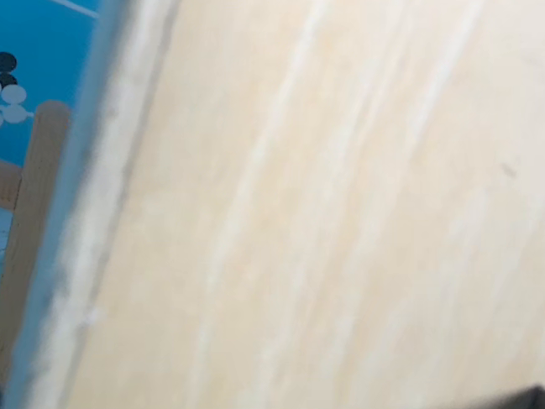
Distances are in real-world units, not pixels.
point (427, 338) / point (510, 195) distance = 0.8 inches
point (509, 326)/point (162, 180) closer to camera = point (162, 180)
farther one between point (494, 341) and point (181, 284) = point (494, 341)
camera-to-point (472, 77) distance = 2.5 inches
